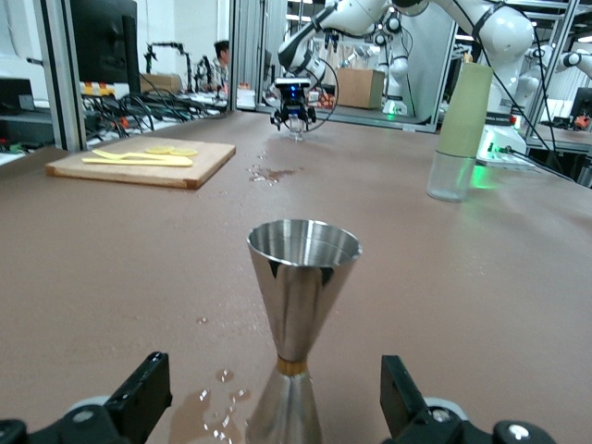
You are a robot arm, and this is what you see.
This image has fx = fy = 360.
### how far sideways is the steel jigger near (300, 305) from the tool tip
right 1.1 cm

